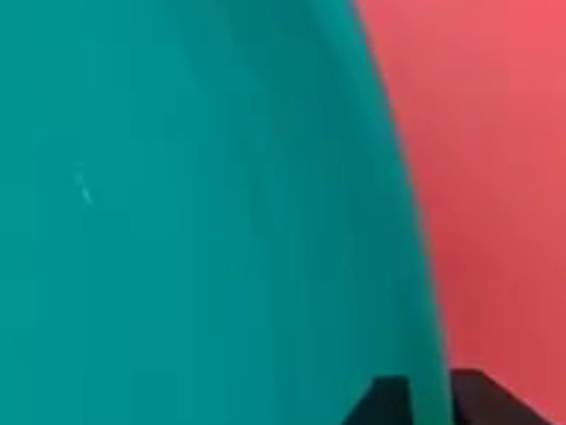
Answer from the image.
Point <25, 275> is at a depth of 14.1 centimetres.
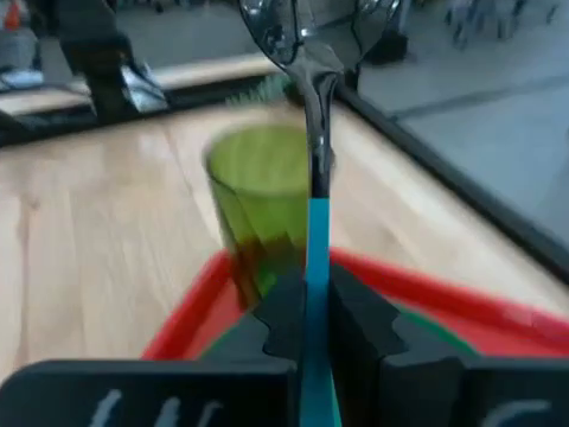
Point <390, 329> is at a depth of 6.8 centimetres.
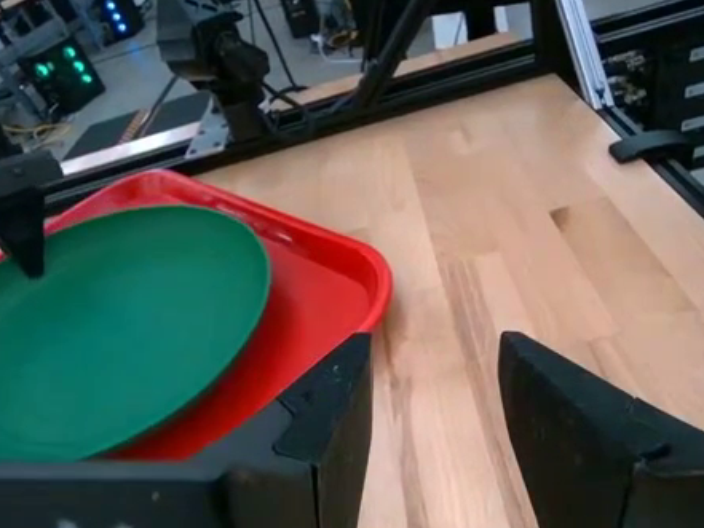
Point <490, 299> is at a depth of 34.3 centimetres.
